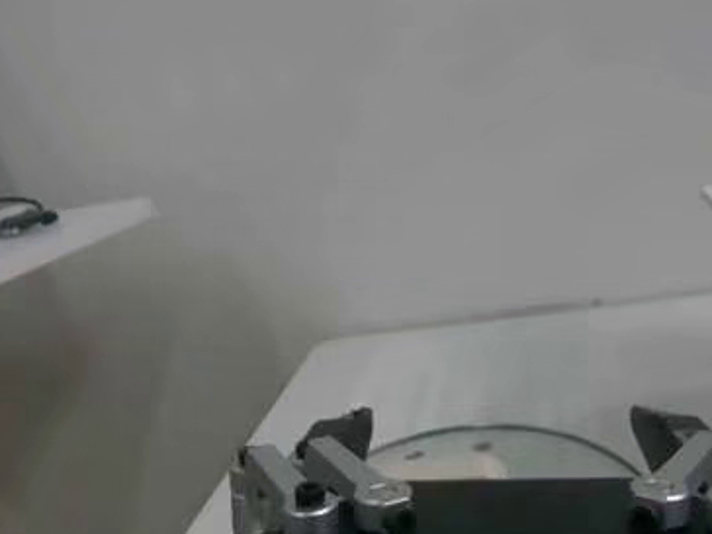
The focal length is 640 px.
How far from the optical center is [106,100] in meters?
0.768

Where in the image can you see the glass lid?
[484, 452]

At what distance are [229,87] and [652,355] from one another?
0.521 m

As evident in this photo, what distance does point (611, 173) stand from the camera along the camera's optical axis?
653 mm

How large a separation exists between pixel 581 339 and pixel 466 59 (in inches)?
12.28

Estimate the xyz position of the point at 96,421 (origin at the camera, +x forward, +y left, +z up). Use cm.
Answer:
(92.4, 33.7, -20.5)

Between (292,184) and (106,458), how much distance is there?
1.584 feet

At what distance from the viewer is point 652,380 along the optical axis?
1.724 feet

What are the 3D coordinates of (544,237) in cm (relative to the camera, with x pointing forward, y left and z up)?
(69.3, -21.1, 3.3)

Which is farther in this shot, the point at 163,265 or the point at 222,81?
the point at 163,265

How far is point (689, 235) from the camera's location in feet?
2.138

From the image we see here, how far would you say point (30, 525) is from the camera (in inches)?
39.91

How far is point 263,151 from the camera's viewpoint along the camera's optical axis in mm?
743

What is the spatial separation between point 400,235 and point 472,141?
135mm

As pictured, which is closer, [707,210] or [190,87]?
[707,210]

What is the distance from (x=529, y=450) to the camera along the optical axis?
18.41 inches

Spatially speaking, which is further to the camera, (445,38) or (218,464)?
(218,464)

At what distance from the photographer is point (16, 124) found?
806 millimetres
